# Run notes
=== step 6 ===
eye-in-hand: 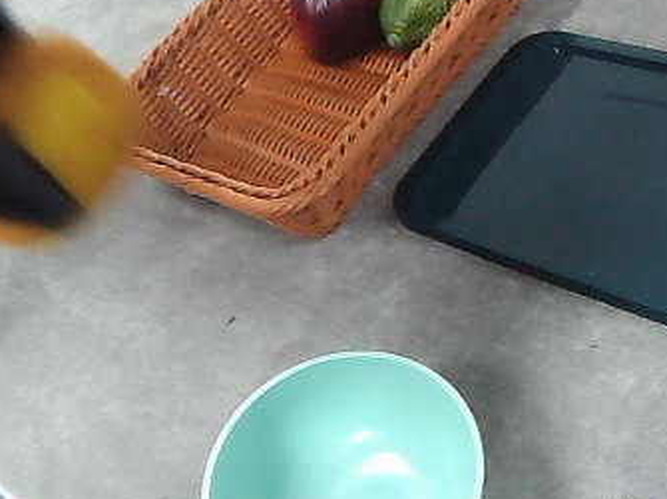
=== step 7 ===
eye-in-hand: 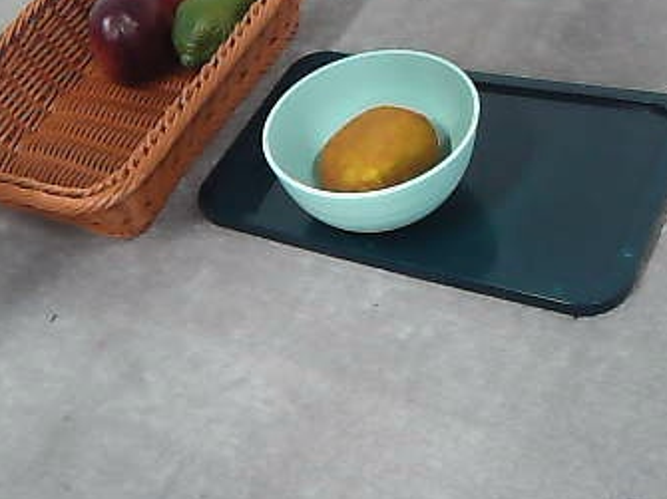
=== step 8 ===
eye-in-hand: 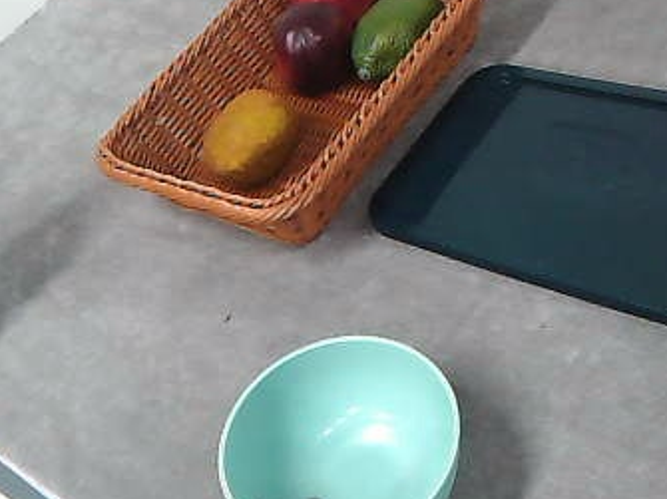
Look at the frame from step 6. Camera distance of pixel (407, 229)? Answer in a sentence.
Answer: From the look of it, pixel (407, 229) is 511 mm from the camera.
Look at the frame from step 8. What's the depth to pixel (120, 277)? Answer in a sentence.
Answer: The range from the camera to pixel (120, 277) is 627 mm.
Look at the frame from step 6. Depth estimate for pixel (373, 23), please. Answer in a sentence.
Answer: The distance between the camera and pixel (373, 23) comes out to 579 mm.
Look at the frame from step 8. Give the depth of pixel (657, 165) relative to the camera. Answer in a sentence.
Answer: Pixel (657, 165) appears at a camera distance of 548 mm.
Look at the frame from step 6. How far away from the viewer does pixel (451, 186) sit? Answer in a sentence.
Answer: The estimated depth of pixel (451, 186) from the camera is 516 mm.
